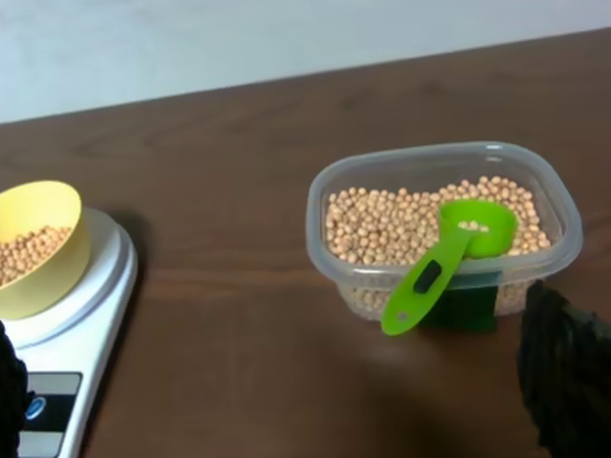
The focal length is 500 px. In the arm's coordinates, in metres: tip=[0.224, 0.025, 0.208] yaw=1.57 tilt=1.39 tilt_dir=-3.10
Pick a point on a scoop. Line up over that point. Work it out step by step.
Scoop: at (449, 260)
Spot straight below the gripper: below the image
Error right in the image: about 0.085 m
Error up in the image: about 0.143 m
Image right, in the arm's axes = (cos(yaw), sin(yaw)) = (cos(1.57), sin(1.57)) = (0.001, 1.000)
Image up, in the arm's axes = (-sin(yaw), cos(yaw)) = (-1.000, 0.001)
Move = error right * image right + error up * image up = 0.085 * (0.001, 1.000) + 0.143 * (-1.000, 0.001) = (-0.143, 0.085) m
Target = tip + move = (0.224, 0.025) + (-0.143, 0.085) = (0.081, 0.110) m
Length of the move = sqrt((-0.143)^2 + 0.085^2) = 0.166 m
Lined up already (within 0.02 m)? 0.166 >= 0.02, so no
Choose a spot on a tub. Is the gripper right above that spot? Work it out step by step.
Tub: at (548, 249)
Spot straight below the gripper: below the image
Error right in the image: about 0.140 m
Error up in the image: about 0.148 m
Image right, in the arm's axes = (cos(yaw), sin(yaw)) = (cos(1.57), sin(1.57)) = (0.001, 1.000)
Image up, in the arm's axes = (-sin(yaw), cos(yaw)) = (-1.000, 0.001)
Move = error right * image right + error up * image up = 0.140 * (0.001, 1.000) + 0.148 * (-1.000, 0.001) = (-0.148, 0.140) m
Target = tip + move = (0.224, 0.025) + (-0.148, 0.140) = (0.076, 0.165) m
Length of the move = sqrt((-0.148)^2 + 0.140^2) = 0.204 m
Lined up (within 0.02 m)? 0.204 >= 0.02, so no
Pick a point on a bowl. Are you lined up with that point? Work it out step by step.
Bowl: at (47, 280)
Spot straight below the gripper: below the image
Error right in the image: about -0.175 m
Error up in the image: about 0.187 m
Image right, in the arm's axes = (cos(yaw), sin(yaw)) = (cos(1.57), sin(1.57)) = (0.001, 1.000)
Image up, in the arm's axes = (-sin(yaw), cos(yaw)) = (-1.000, 0.001)
Move = error right * image right + error up * image up = -0.175 * (0.001, 1.000) + 0.187 * (-1.000, 0.001) = (-0.187, -0.175) m
Target = tip + move = (0.224, 0.025) + (-0.187, -0.175) = (0.037, -0.150) m
Length of the move = sqrt((-0.187)^2 + (-0.175)^2) = 0.256 m
Lined up (within 0.02 m)? 0.256 >= 0.02, so no
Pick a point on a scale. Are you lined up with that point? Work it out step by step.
Scale: at (104, 305)
Spot straight below the gripper: below the image
Error right in the image: about -0.153 m
Error up in the image: about 0.200 m
Image right, in the arm's axes = (cos(yaw), sin(yaw)) = (cos(1.57), sin(1.57)) = (0.001, 1.000)
Image up, in the arm's axes = (-sin(yaw), cos(yaw)) = (-1.000, 0.001)
Move = error right * image right + error up * image up = -0.153 * (0.001, 1.000) + 0.200 * (-1.000, 0.001) = (-0.200, -0.153) m
Target = tip + move = (0.224, 0.025) + (-0.200, -0.153) = (0.024, -0.128) m
Length of the move = sqrt((-0.200)^2 + (-0.153)^2) = 0.252 m
Lined up (within 0.02 m)? 0.252 >= 0.02, so no
